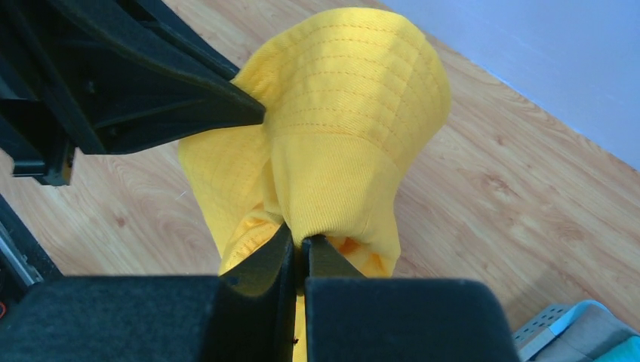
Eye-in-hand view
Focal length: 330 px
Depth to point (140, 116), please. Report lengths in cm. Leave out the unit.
14.1

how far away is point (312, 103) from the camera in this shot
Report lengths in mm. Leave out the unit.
124

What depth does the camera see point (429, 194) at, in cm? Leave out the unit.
49.1

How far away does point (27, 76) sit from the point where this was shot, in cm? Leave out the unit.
9.8

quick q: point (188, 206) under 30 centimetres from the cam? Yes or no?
no

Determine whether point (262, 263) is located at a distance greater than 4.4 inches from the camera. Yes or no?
no

